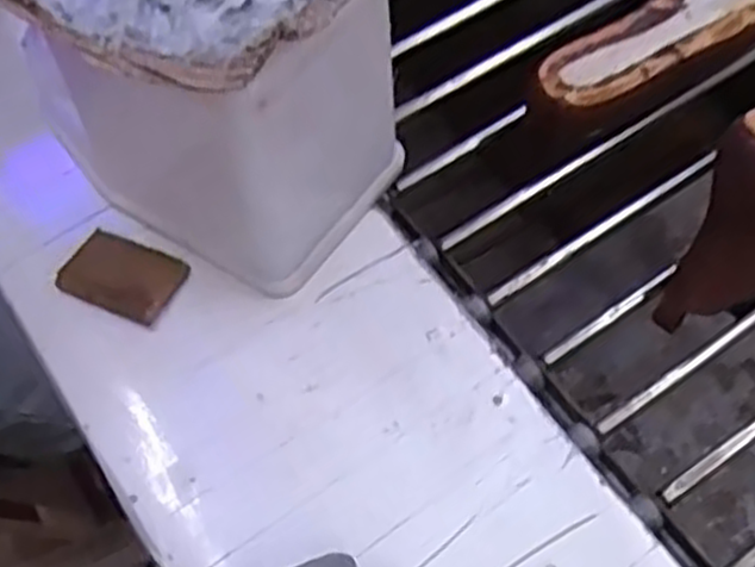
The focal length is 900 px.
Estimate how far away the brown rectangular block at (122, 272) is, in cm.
57.1
